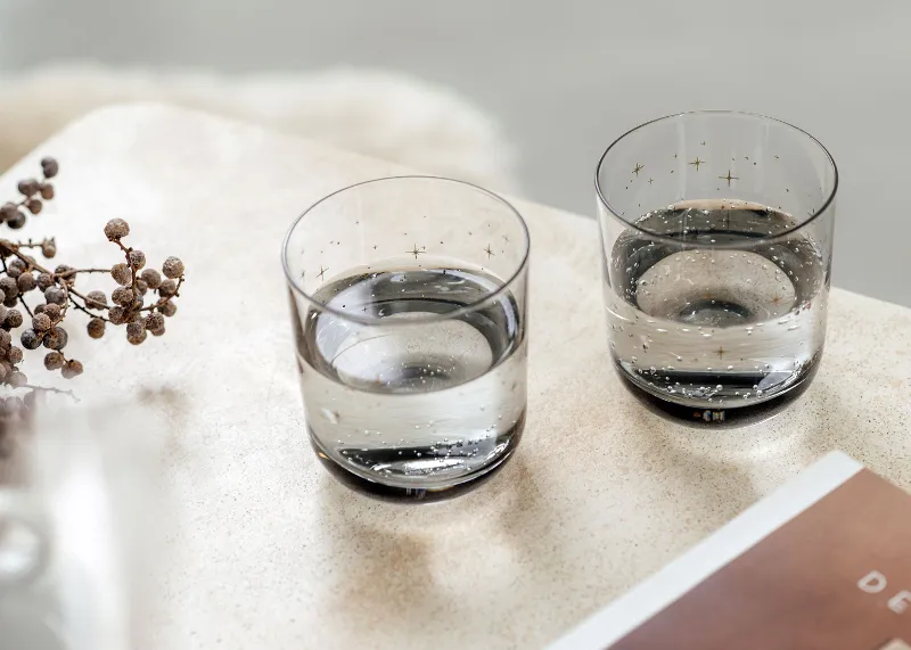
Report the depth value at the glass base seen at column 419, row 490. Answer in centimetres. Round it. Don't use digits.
sixty-two centimetres

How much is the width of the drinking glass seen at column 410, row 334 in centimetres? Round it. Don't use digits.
eight centimetres

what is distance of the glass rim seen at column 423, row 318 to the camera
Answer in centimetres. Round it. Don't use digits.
fifty-eight centimetres

